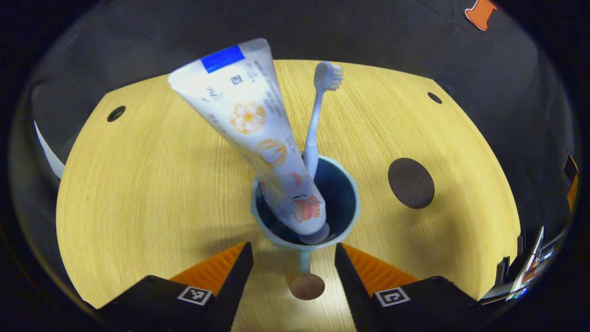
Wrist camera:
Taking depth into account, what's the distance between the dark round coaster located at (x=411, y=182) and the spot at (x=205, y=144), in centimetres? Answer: ~30.0 cm
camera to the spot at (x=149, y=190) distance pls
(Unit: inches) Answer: ~7.5 in
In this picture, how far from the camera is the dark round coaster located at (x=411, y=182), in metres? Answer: ~0.242 m
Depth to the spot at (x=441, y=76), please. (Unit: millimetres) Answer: ~467 mm
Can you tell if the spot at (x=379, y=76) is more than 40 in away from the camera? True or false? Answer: False
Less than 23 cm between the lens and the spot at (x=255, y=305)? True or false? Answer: True
